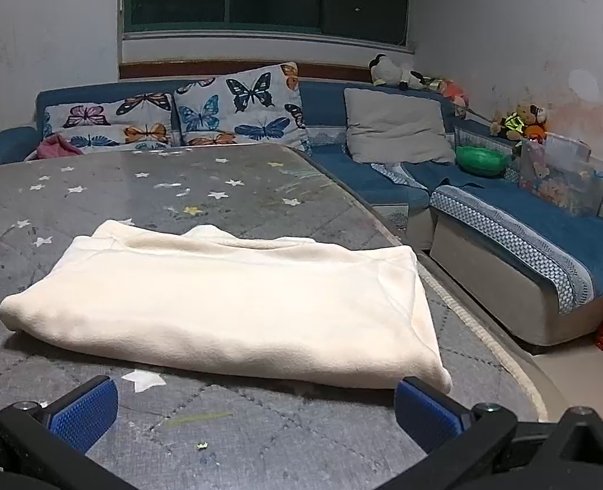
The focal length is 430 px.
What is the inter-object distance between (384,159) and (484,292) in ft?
2.853

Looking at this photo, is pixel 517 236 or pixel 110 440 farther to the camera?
pixel 517 236

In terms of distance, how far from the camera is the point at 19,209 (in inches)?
16.98

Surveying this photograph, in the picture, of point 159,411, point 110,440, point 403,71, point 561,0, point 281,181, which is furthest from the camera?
point 403,71

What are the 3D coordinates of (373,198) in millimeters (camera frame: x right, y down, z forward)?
(283, -184, 1668)

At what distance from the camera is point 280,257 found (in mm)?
324

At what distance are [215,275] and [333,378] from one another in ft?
0.373

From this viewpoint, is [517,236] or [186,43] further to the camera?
[186,43]

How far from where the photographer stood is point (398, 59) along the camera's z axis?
287.4 centimetres

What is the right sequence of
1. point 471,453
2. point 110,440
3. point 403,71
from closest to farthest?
point 471,453 → point 110,440 → point 403,71

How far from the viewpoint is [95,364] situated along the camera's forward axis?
0.724 feet

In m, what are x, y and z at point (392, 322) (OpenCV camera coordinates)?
(0.053, 0.044, 0.241)

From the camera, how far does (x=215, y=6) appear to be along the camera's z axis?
2469 millimetres

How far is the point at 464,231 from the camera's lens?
61.35 inches

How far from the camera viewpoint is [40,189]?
500 mm

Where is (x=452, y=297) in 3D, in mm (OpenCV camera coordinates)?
(121, 40, 325)

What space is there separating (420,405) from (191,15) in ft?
9.491

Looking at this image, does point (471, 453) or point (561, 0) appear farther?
point (561, 0)

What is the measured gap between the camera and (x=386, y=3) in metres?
2.809

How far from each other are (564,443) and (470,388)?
17.7 cm

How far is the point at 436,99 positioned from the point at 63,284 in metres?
2.422

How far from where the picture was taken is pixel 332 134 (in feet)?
7.146

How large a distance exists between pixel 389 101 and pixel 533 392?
84.75 inches
